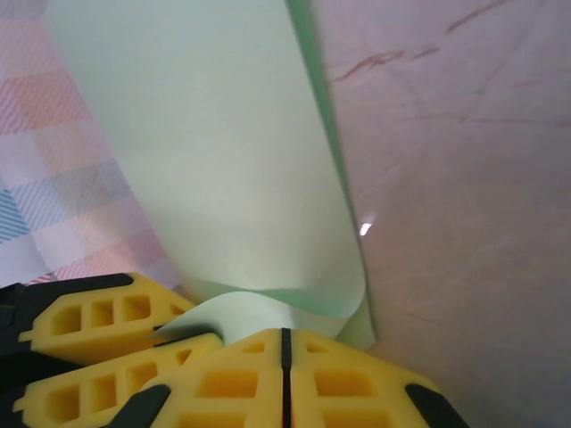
The estimated distance from the sheet at <224, 152> to the spot at pixel <120, 86> is 5cm.
A straight line from the spot at pixel <348, 97> to the spot at pixel <224, 354> would be 6cm long.
The vector from the spot at pixel <205, 340> to the spot at pixel <194, 241> has a length of 4cm.
The range from the camera to the sheet at <224, 152> is 9cm.
The straight-line distance between the spot at pixel <343, 387> and the spot at pixel <152, 94> is 9cm.
Along the camera's viewing axis, the spot at pixel <343, 387> is 7cm out.
From the lens, the spot at pixel <194, 241> is about 13cm away.
The z-distance from the camera to the spot at pixel <152, 94> is 10cm.
